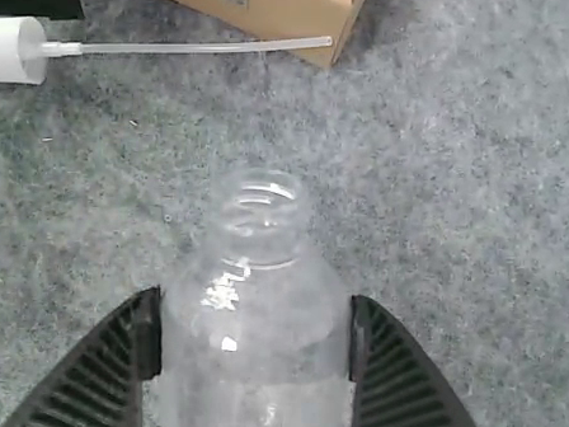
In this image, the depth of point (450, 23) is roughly 233 mm.
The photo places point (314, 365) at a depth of 143 mm.
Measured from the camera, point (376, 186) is 224 mm away.
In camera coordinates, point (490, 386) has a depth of 218 mm.
